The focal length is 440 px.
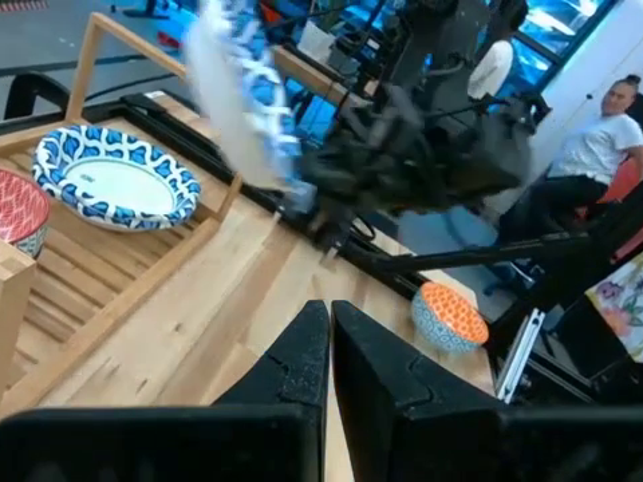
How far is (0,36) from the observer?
264.1 centimetres

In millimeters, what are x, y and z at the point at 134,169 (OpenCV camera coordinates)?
(-246, -94, 554)

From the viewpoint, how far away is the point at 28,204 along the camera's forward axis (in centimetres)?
33.4

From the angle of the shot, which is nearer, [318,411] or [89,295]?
[318,411]

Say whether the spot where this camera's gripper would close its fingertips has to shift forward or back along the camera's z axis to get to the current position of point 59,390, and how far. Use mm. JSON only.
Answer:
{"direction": "forward", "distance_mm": 212}

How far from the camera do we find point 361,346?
3.12 inches

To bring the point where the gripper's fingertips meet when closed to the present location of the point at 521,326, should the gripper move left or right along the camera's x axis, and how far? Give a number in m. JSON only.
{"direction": "right", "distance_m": 0.319}

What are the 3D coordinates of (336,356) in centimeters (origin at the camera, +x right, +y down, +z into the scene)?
(0.3, 2.4, 9.1)

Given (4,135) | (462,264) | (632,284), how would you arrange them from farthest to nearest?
1. (632,284)
2. (462,264)
3. (4,135)

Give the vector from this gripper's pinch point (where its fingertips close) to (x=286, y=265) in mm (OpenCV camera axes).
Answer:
(-55, 16, 526)

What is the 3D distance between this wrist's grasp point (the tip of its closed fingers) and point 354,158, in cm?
30.5

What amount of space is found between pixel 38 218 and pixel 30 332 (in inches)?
3.84

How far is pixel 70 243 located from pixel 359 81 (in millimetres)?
1901

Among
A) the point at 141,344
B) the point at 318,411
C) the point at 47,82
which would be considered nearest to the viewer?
the point at 318,411

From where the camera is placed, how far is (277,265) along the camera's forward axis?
2.049 ft

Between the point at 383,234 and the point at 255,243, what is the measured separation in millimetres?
338

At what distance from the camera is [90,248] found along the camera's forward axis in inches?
17.72

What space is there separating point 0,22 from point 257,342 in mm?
3546

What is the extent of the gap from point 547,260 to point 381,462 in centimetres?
71.0

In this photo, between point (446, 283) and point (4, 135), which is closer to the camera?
point (4, 135)

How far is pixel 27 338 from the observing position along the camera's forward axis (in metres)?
0.337

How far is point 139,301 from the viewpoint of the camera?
0.426 m

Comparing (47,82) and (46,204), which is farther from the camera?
(47,82)

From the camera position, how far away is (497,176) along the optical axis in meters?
0.400

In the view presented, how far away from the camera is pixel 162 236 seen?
1.746 feet

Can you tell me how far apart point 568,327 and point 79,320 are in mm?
4005

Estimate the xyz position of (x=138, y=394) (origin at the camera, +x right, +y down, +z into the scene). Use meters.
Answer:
(-0.155, 0.130, 0.354)
